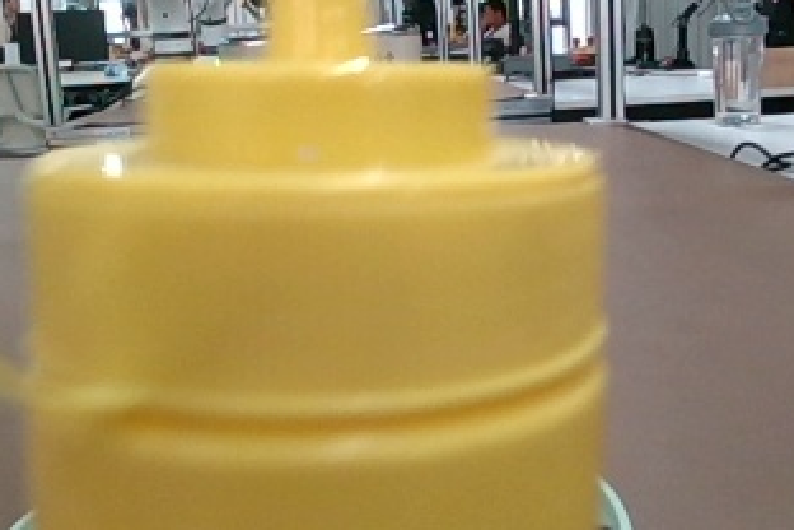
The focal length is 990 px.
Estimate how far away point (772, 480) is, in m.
0.380
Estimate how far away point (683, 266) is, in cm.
71.5
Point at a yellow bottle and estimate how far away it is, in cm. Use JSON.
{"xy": [314, 434], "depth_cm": 8.4}
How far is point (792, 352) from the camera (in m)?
0.519
